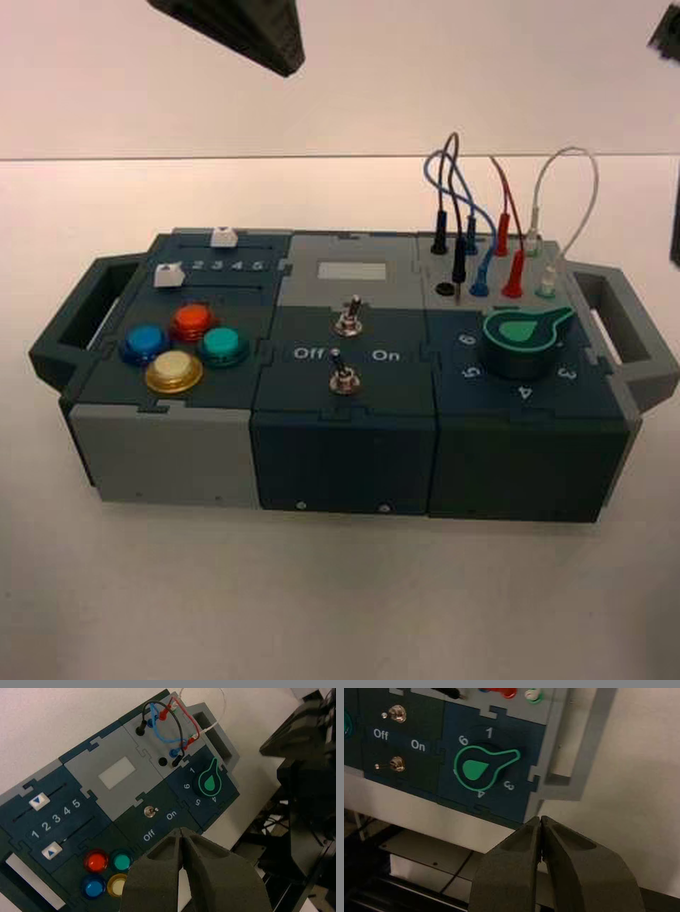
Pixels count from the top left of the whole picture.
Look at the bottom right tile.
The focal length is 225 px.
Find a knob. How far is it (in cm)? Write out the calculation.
Pixel: (477, 770)
Endpoints: (484, 790), (487, 750)
Apparent size = √((487 - 484)² + (790 - 750)²) = 40 px
True size ≈ 3.7 cm
Distance from the camera = focal length · true size / apparent size = 225 · 3.7 / 40 = 20.8 cm
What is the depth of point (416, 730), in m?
0.23
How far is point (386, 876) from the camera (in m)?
0.44
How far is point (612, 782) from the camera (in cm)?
27.9
